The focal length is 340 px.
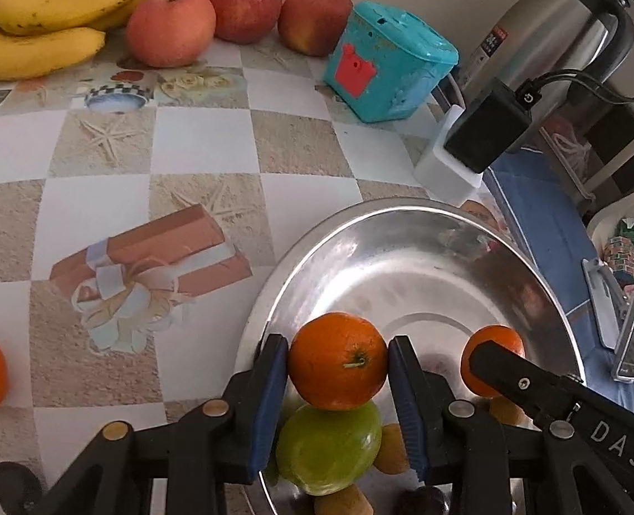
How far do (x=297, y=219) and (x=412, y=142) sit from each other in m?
0.151

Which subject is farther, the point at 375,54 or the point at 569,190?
the point at 569,190

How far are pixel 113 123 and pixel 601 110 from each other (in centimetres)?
91.5

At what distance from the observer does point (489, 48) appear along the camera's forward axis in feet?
0.975

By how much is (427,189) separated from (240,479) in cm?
24.5

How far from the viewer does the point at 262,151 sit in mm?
211

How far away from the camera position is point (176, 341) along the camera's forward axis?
0.471 feet

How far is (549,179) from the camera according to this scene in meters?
0.377

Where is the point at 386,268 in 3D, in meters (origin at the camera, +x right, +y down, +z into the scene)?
(0.041, 0.006, 0.199)

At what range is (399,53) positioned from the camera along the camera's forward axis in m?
0.209

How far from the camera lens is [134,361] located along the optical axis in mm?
132

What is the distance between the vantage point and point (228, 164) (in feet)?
0.649

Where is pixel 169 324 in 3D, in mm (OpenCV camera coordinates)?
(-68, 31, 146)

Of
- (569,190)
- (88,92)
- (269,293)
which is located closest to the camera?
(269,293)

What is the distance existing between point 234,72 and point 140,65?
0.262 ft

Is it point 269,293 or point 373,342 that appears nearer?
point 373,342

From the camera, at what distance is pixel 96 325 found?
132mm
